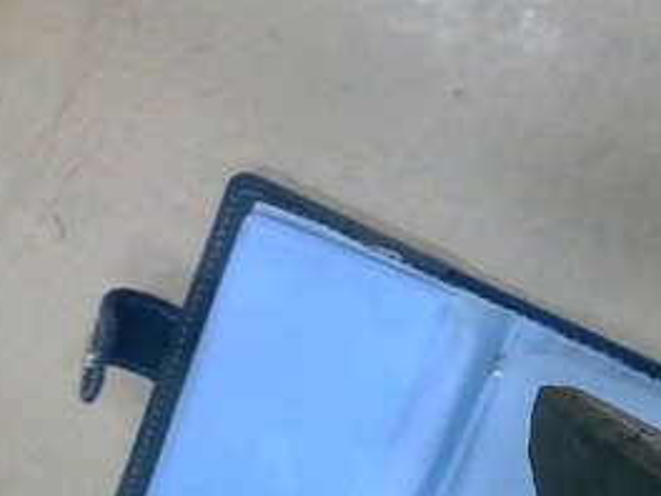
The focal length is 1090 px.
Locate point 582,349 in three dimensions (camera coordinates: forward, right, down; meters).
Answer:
(0.234, 0.052, 0.021)

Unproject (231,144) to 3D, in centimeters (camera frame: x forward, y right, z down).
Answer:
(26.7, -2.5, -2.6)

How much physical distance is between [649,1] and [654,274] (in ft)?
0.183

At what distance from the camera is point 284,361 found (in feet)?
0.835

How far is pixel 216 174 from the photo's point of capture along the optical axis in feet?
0.883

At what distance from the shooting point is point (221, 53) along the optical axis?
10.47 inches

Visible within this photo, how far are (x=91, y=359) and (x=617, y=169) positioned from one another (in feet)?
0.414

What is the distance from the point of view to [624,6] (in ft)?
0.752

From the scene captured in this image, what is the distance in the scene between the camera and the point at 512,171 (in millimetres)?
241

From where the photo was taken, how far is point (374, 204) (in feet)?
0.833

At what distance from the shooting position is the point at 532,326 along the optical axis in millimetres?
238

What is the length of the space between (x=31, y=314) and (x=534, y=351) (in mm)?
139

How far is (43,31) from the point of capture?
0.286 metres

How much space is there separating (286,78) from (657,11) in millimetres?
84

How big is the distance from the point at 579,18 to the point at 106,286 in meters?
0.136

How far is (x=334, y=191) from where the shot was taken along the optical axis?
25.7cm

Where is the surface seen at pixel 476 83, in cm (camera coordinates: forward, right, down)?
(24.2, 3.1, -3.6)

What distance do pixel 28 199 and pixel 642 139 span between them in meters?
0.160
